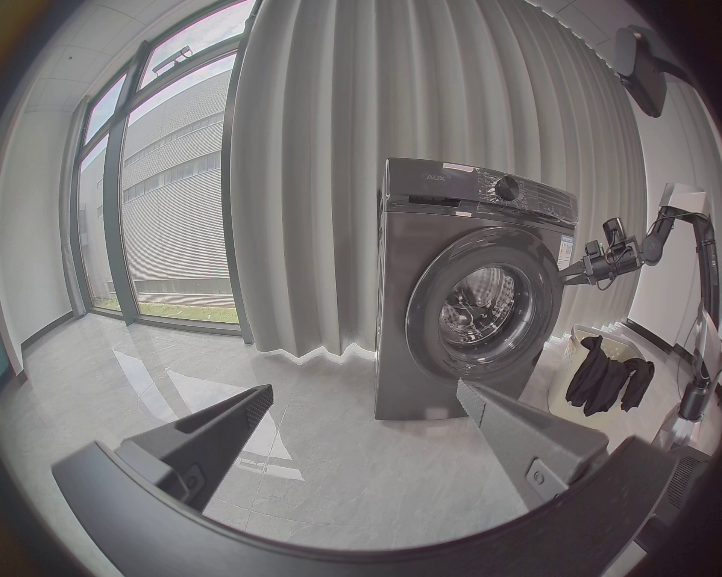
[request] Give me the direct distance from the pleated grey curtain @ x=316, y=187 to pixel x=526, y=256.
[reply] 79.6 cm
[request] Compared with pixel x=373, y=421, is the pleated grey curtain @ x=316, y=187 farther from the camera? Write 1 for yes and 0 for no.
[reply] 1
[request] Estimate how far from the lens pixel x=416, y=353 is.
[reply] 49.1 cm
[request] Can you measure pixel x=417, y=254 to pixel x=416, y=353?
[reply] 25.8 cm
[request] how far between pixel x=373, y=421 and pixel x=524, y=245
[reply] 76.4 cm
